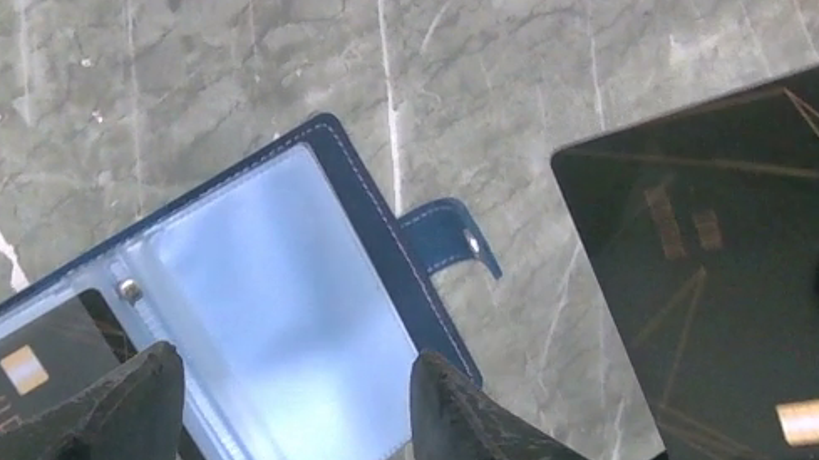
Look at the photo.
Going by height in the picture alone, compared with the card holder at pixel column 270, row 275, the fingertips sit lower.
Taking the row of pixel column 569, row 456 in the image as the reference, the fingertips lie above it.
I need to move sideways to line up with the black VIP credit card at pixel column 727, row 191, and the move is 7.2 cm to the right.
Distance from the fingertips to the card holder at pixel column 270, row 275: 6.3 cm.
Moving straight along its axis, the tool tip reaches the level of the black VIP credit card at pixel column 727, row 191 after 0.5 cm.
